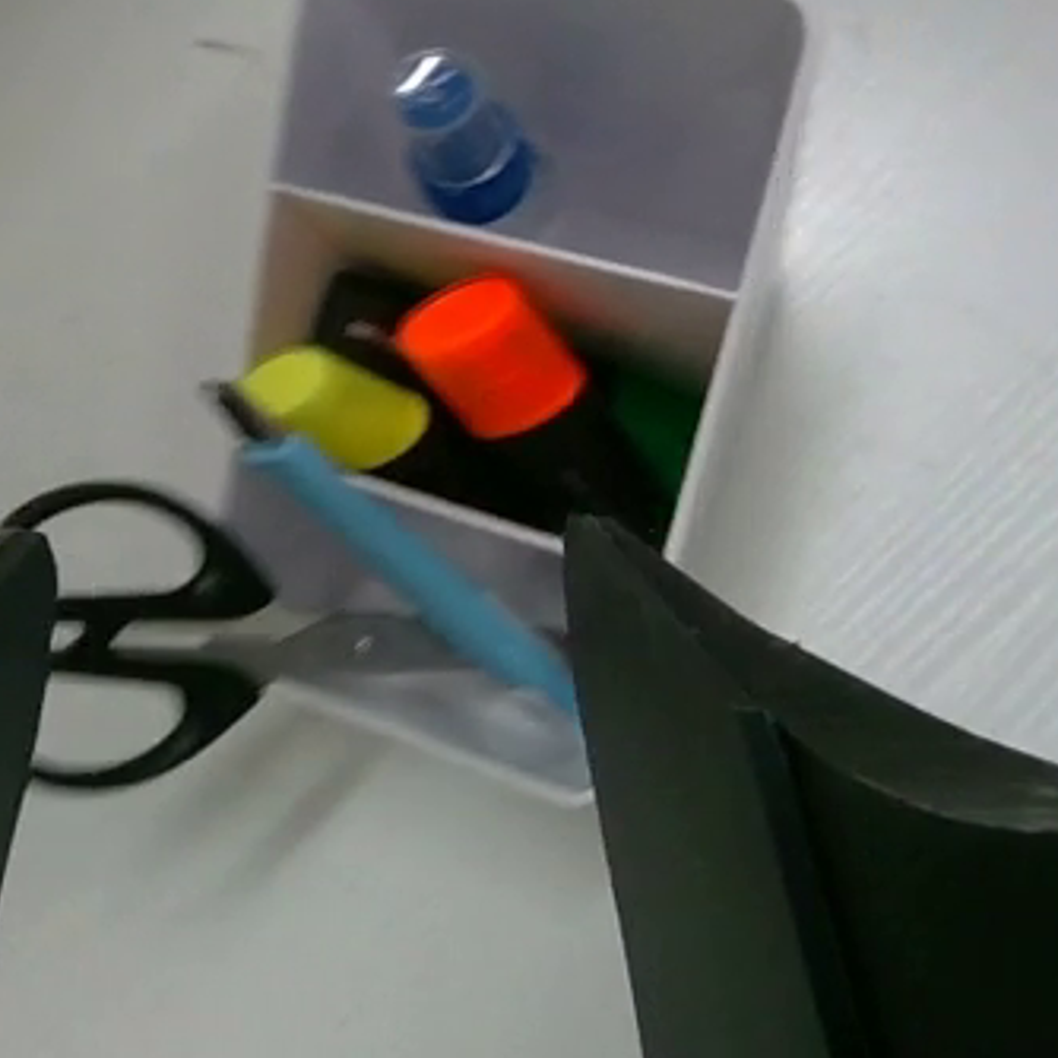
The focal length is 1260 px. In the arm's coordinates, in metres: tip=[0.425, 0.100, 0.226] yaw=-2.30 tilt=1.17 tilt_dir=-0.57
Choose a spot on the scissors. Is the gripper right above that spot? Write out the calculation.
Scissors: at (213, 679)
Going straight down, the gripper lands at: (601, 642)
Gap right in the image ≈ -0.066 m
Gap up in the image ≈ -0.010 m
Image right, in the arm's axes = (cos(yaw), sin(yaw)) = (cos(-2.30), sin(-2.30)) = (-0.666, -0.746)
Image up, in the arm's axes = (-sin(yaw), cos(yaw)) = (0.746, -0.666)
Move = gap right * image right + gap up * image up = -0.066 * (-0.666, -0.746) + (-0.010) * (0.746, -0.666) = (0.036, 0.056) m
Goal = tip + move = (0.425, 0.100) + (0.036, 0.056) = (0.461, 0.156) m
Distance to move = sqrt(0.036^2 + 0.056^2) = 0.067 m
Lined up (within 0.02 m)? 0.067 >= 0.02, so no
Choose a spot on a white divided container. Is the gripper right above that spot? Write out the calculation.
White divided container: at (650, 77)
Going straight down, the gripper lands at: (601, 642)
Gap right in the image ≈ 0.036 m
Gap up in the image ≈ 0.096 m
Image right, in the arm's axes = (cos(yaw), sin(yaw)) = (cos(-2.30), sin(-2.30)) = (-0.666, -0.746)
Image up, in the arm's axes = (-sin(yaw), cos(yaw)) = (0.746, -0.666)
Move = gap right * image right + gap up * image up = 0.036 * (-0.666, -0.746) + 0.096 * (0.746, -0.666) = (0.048, -0.091) m
Goal = tip + move = (0.425, 0.100) + (0.048, -0.091) = (0.473, 0.009) m
Distance to move = sqrt(0.048^2 + (-0.091)^2) = 0.103 m
Lined up (within 0.02 m)? 0.103 >= 0.02, so no
